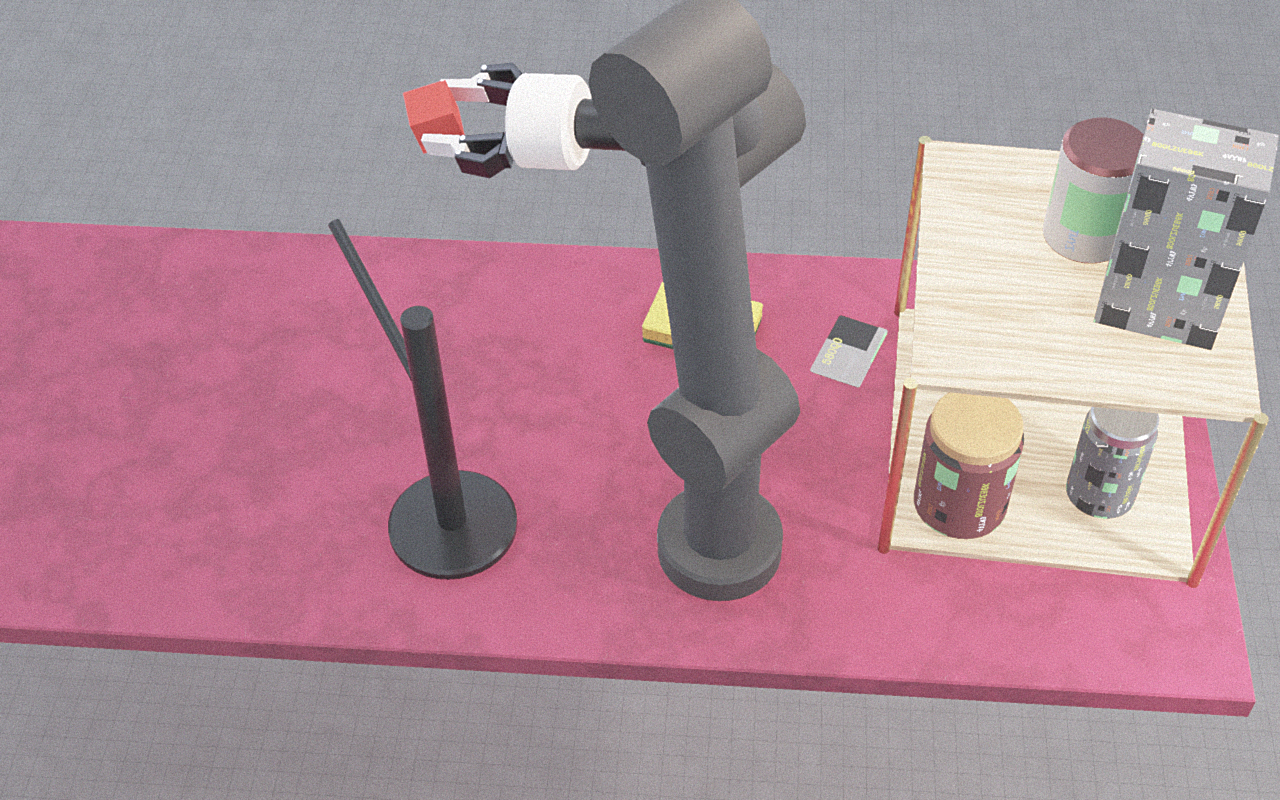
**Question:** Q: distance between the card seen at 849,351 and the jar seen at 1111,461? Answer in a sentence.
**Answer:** The card seen at 849,351 and the jar seen at 1111,461 sit about 0.32 meters from each other.

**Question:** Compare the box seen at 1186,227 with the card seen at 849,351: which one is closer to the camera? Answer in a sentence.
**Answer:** Checking the box seen at 1186,227 against the card seen at 849,351, the one with less depth is the box.

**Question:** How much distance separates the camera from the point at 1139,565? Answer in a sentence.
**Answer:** The distance from the camera to the point at 1139,565 is 1.55 meters.

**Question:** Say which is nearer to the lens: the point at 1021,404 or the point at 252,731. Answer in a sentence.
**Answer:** The point at 1021,404 and the point at 252,731 differ in depth, and the closer of them is the point at 1021,404.

